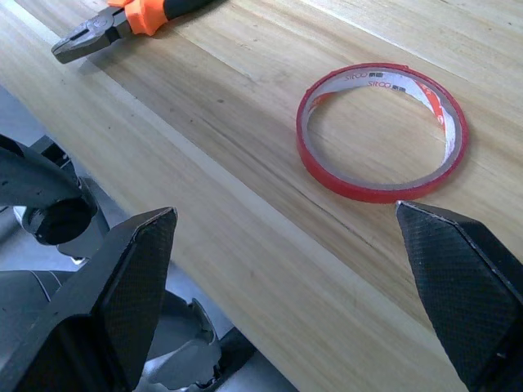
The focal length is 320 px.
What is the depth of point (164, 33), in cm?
23.9
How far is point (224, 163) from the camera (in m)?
0.184
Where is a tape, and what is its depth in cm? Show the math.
Position in the image: (382, 131)
Endpoints: (297, 133), (467, 133)
Span in pixels = 467 - 297 = 170 px
Real span ≈ 9.0 cm
Distance from the camera = focal length * real span / span in pixels = 320 * 9.0 / 170 = 16.9 cm
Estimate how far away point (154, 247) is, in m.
0.082
